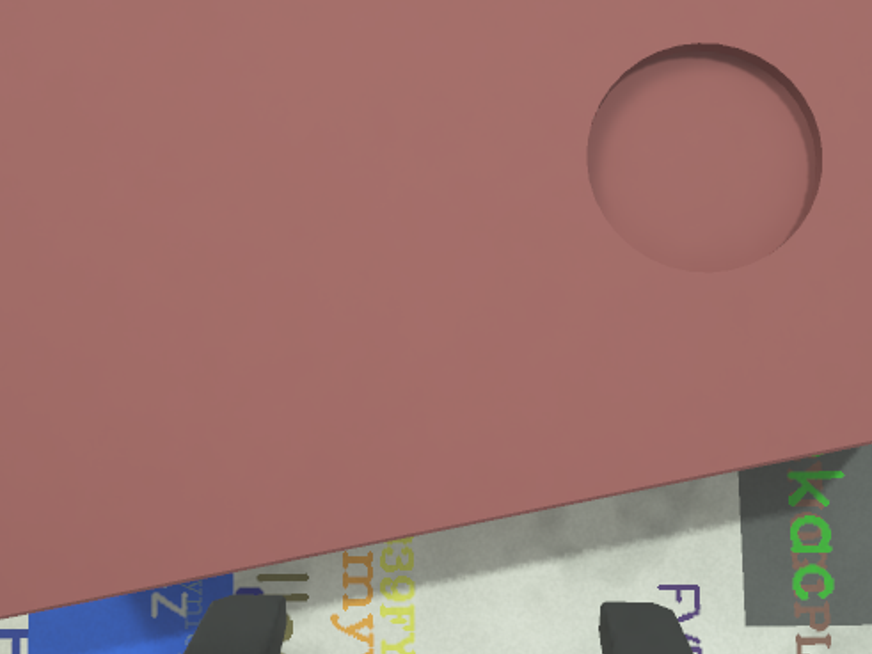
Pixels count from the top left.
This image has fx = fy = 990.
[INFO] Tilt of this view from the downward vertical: 6 degrees
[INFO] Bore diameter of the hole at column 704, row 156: 34 millimetres
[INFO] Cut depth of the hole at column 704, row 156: 3 millimetres
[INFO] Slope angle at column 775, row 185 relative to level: 0 degrees
